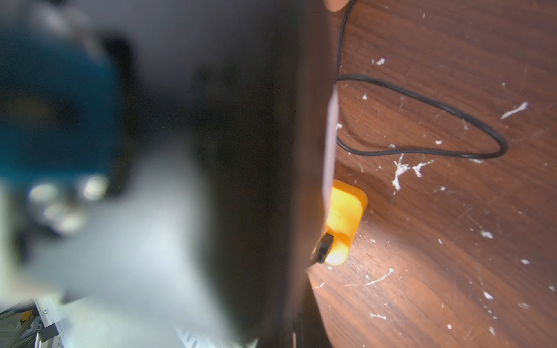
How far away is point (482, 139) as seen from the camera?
11.8 centimetres

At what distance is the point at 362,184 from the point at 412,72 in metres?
0.077

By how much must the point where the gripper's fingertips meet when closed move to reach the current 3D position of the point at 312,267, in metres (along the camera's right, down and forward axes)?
(0.025, 0.026, 0.078)

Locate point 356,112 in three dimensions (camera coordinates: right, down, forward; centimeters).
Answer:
(5.5, -4.4, 14.8)

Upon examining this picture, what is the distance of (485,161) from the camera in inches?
4.62

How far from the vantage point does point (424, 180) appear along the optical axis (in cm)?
13.2

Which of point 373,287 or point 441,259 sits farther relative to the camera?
point 373,287

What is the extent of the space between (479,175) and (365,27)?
119mm

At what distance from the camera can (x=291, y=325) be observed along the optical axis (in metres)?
0.064

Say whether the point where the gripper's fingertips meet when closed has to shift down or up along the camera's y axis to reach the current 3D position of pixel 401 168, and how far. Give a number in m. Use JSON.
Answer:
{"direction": "up", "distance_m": 0.055}

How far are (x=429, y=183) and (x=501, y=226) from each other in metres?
0.042

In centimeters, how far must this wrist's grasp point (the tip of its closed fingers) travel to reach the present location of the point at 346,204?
6.5

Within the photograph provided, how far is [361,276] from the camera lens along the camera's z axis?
154mm

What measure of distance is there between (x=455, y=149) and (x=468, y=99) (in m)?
0.029

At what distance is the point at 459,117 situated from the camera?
122 mm

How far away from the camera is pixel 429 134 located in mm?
129

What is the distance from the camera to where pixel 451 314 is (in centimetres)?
12.9

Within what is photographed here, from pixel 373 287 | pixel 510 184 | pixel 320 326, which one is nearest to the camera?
pixel 320 326

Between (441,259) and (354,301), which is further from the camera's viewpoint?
(354,301)

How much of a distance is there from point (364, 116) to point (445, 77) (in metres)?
0.051

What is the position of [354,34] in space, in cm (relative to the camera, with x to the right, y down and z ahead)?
(5.3, -9.8, 14.5)

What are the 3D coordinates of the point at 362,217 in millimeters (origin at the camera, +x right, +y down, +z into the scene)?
(61, 31, 151)

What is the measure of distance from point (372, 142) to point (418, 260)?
0.083 m

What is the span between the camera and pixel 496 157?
0.378 feet

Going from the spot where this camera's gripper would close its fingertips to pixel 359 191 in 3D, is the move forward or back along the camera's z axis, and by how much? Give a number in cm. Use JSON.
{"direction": "forward", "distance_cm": 5.0}

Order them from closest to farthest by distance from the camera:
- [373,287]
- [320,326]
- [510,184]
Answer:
1. [320,326]
2. [510,184]
3. [373,287]
